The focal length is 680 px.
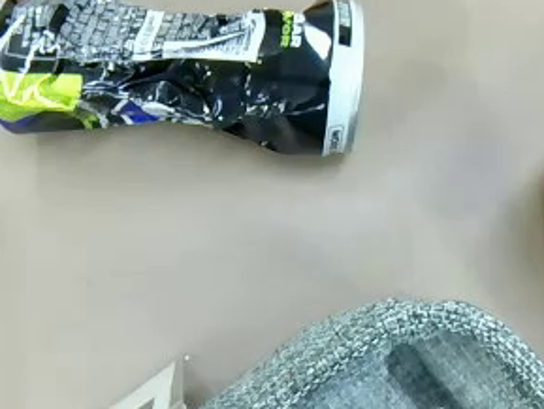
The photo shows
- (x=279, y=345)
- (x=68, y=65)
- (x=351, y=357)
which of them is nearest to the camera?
(x=351, y=357)

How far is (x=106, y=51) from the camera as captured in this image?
220 millimetres

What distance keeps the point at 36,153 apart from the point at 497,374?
7.56 inches

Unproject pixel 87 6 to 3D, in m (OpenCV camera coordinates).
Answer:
(-0.063, -0.070, 0.226)

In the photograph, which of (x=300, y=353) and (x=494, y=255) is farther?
(x=494, y=255)

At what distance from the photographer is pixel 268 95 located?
21.4 centimetres

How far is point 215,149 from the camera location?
0.259 metres

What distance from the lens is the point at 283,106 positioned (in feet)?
0.702

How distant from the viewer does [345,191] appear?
252 millimetres

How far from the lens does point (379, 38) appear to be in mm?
264

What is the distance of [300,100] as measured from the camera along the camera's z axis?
21.2 cm

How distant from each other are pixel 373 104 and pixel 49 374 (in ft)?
0.529

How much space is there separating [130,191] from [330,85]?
3.65 inches

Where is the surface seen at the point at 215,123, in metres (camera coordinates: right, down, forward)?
(-0.019, -0.027, 0.227)

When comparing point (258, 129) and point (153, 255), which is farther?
point (153, 255)

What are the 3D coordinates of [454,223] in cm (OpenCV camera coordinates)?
(6.8, 0.6, 24.8)

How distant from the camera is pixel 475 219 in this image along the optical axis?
248 millimetres

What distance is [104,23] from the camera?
0.224m

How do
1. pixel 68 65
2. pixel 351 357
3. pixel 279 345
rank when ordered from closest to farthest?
pixel 351 357 < pixel 68 65 < pixel 279 345

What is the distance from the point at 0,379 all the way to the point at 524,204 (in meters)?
0.213

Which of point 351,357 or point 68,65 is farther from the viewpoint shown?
point 68,65

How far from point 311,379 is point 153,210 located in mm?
109

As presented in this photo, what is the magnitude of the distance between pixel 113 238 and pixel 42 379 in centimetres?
6.2
